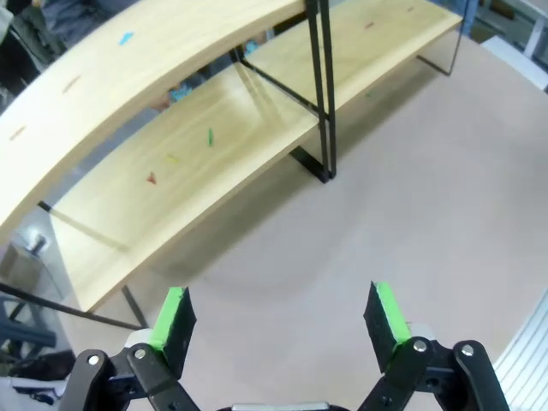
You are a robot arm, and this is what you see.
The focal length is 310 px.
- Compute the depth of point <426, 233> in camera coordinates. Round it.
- Point <426, 233> appears at a camera distance of 48 cm.
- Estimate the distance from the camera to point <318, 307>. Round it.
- The distance from the camera to point <318, 307> comes out to 45 cm.
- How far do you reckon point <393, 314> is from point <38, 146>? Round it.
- Going straight from point <393, 314> to point <38, 146> covers 29 cm.
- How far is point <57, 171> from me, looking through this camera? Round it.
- The camera is separated from point <57, 171> by 21 cm.
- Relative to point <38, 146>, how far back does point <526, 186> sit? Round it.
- The difference in camera distance, point <526, 186> minus point <38, 146>, is 27 cm.
